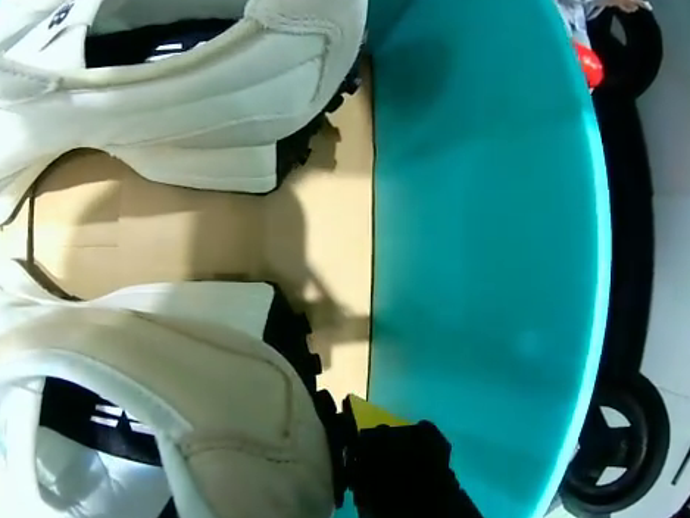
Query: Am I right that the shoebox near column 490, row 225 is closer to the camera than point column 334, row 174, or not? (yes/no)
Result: Yes.
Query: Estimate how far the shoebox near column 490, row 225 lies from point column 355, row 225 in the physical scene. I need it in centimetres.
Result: approx 9.2cm
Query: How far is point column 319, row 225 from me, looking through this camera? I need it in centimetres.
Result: 17.0cm, roughly.
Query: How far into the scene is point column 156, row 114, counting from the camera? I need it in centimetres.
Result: About 7.6cm.
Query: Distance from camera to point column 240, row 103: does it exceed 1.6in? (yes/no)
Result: Yes.
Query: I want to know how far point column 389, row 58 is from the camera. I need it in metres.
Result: About 0.157m.
